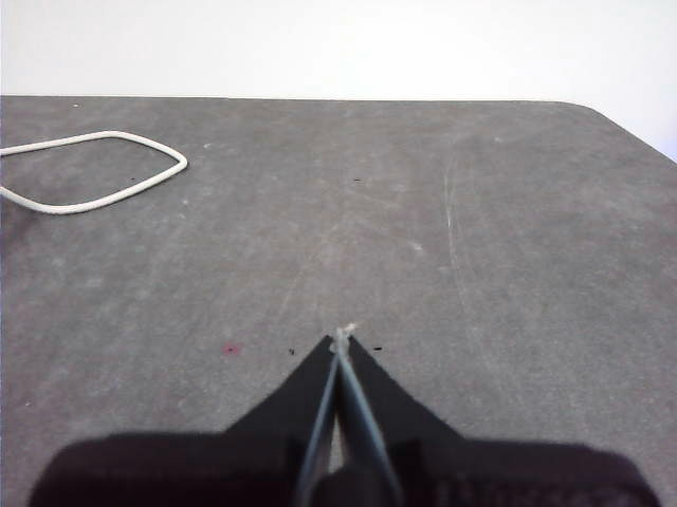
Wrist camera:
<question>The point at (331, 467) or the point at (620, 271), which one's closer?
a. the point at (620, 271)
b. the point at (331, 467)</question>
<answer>b.</answer>
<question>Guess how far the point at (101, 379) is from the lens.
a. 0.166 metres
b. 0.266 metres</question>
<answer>b.</answer>
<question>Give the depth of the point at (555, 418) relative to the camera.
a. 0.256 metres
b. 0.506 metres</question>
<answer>a.</answer>
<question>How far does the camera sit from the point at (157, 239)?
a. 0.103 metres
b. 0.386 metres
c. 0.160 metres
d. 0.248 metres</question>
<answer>b.</answer>
